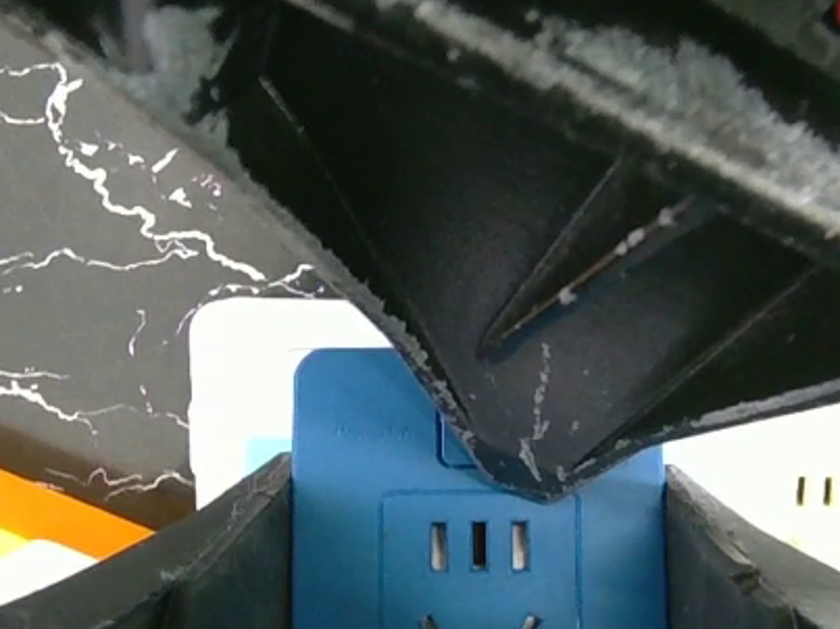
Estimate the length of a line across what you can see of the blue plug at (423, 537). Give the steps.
Real size ≈ 5.7 cm
Opposite edges: (292, 537), (663, 537)
Size in the image = 663 − 292 = 371 px
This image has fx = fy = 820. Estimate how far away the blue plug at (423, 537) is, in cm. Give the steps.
Distance = focal length × real size ÷ size in the image = 820 × 5.7 ÷ 371 = 12.6 cm
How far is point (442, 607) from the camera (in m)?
0.123
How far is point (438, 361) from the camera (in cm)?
9.9
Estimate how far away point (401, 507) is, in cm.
12.5
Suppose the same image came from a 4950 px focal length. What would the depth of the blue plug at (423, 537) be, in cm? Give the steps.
Distance = focal length × real size ÷ size in the image = 4950 × 5.7 ÷ 371 = 76.1 cm
